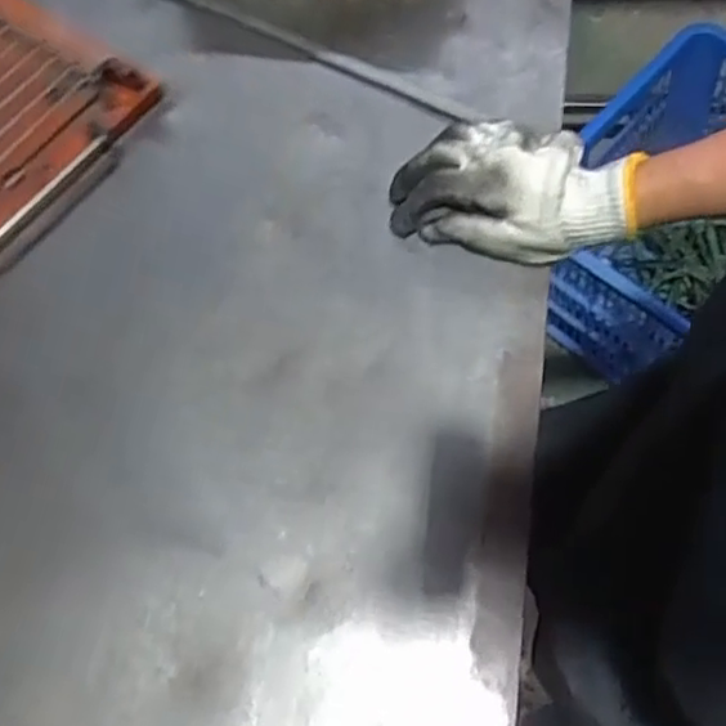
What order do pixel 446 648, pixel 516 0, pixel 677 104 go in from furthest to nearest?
pixel 677 104
pixel 516 0
pixel 446 648

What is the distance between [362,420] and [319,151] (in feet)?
0.684

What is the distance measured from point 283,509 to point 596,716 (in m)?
0.234

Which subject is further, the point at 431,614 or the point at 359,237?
the point at 359,237

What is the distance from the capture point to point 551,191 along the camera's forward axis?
51.6 cm

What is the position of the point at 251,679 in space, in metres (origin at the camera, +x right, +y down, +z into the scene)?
(-0.059, 0.174, 0.496)

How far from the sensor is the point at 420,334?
55.8cm

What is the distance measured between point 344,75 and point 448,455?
11.88 inches

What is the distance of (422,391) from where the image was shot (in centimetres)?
54.0

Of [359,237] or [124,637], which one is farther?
[359,237]

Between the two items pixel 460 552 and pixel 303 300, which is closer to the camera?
pixel 460 552

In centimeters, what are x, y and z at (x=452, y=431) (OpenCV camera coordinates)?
(5.6, 4.1, 52.3)

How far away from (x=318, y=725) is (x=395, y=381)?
20.0 cm

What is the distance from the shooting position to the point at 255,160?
24.30 inches

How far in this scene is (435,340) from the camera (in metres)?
0.555

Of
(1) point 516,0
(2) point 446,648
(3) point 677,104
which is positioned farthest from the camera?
(3) point 677,104

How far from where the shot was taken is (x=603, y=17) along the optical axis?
4.576ft

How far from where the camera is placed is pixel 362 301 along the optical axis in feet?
1.870

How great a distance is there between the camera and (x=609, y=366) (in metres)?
1.180

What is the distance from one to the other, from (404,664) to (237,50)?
1.515 feet

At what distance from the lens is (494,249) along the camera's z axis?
54.8 cm

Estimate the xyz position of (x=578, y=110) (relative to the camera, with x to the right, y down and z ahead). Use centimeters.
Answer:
(32.2, -37.7, 121.8)

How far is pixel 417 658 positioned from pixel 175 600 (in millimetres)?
142
